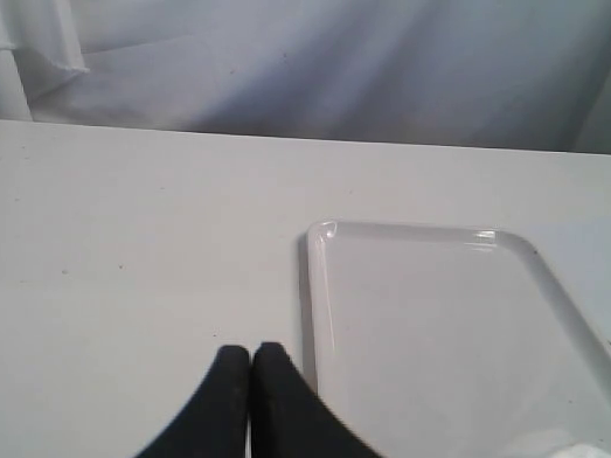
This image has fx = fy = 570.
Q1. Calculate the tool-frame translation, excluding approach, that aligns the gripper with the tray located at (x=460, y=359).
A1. right by 14.0 centimeters, down by 12.7 centimeters

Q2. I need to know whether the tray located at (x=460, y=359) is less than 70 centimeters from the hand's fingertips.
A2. yes

